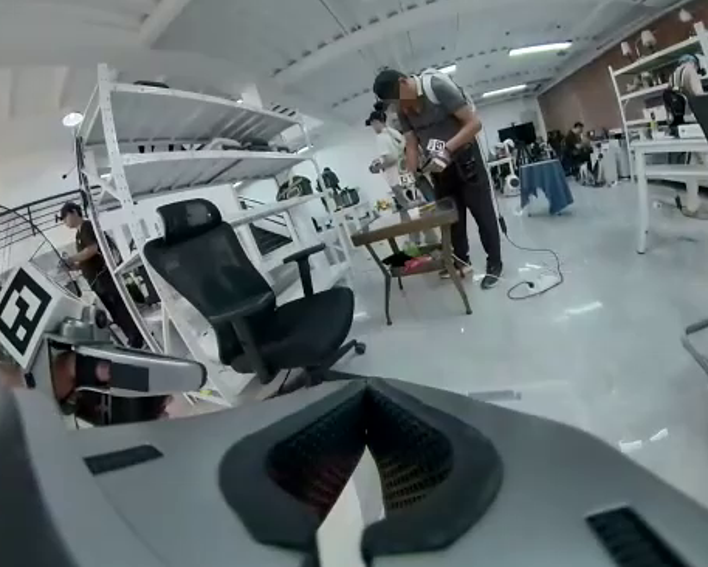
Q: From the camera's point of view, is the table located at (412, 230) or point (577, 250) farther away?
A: Point (577, 250)
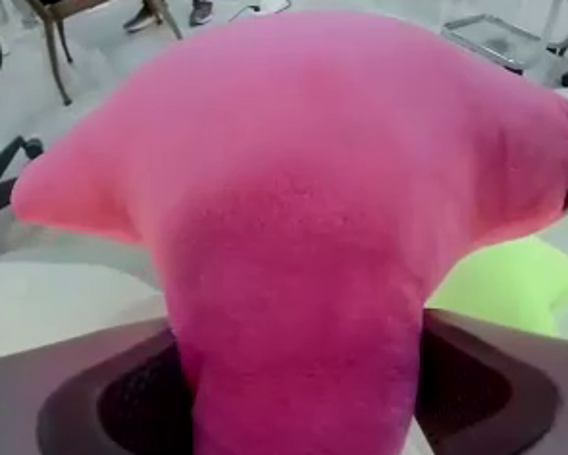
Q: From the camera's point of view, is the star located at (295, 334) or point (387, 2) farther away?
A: Point (387, 2)
